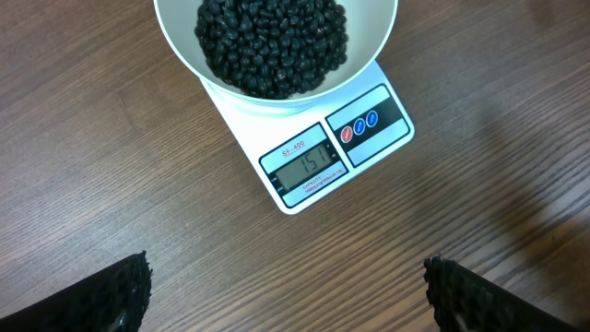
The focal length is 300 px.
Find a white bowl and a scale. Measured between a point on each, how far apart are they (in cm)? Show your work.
White bowl: pixel (370, 14), depth ≈ 23.8 cm
Scale: pixel (310, 148), depth ≈ 27.8 cm
Gap in the image plane ≈ 11.4 cm
Depth gap = 27.8 - 23.8 = 4.0 cm
Total distance = √(gap in the image plane² + depth gap²) = √(11.4² + 4.0²) = 12.1 cm
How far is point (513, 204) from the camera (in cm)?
30.7
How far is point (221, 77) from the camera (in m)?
0.247
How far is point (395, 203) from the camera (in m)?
0.300
